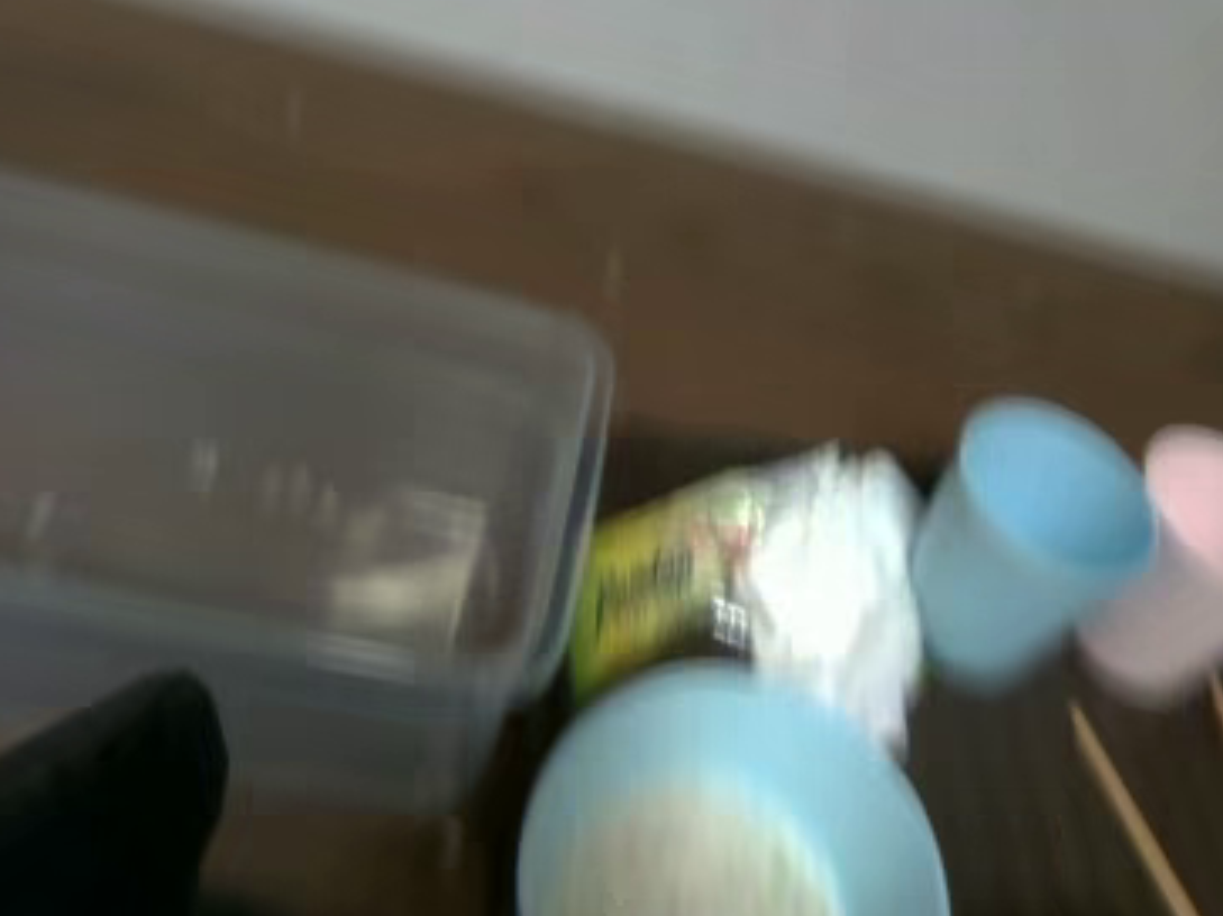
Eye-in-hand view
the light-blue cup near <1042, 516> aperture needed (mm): 93
